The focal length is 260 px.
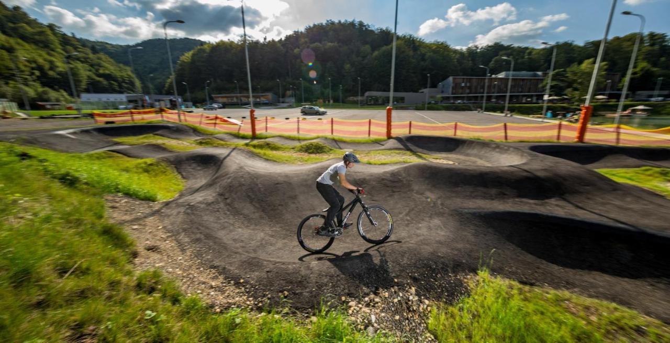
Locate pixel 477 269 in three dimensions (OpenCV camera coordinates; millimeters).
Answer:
(3212, 2218, 5773)

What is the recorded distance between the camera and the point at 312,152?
17.4 metres

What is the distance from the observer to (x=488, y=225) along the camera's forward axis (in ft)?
24.6

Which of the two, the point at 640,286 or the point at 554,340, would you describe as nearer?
the point at 554,340

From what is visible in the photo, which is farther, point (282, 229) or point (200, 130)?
point (200, 130)

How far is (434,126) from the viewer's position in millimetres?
24219

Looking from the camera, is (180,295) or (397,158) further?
(397,158)

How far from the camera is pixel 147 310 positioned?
3850 millimetres

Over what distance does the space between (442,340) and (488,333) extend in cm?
79

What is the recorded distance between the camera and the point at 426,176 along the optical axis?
35.3 ft

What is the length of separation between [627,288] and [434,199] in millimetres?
4826

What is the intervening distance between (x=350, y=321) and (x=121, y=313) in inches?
134

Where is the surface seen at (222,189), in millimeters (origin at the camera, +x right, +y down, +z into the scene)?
(-4378, 681, 9914)

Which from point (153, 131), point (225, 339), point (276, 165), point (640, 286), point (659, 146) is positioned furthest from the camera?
point (153, 131)

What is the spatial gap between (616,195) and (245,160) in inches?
633

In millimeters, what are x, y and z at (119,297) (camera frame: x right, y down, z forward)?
(-3315, 1929, 3932)

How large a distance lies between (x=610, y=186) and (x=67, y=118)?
200 feet

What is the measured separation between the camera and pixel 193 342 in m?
3.53

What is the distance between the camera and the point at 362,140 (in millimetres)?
20641

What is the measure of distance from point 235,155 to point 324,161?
527 cm

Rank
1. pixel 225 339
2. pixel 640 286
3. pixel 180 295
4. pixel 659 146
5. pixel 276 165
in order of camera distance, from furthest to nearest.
1. pixel 659 146
2. pixel 276 165
3. pixel 640 286
4. pixel 180 295
5. pixel 225 339

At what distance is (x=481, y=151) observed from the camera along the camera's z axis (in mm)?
17344

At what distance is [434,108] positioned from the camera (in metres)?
78.4
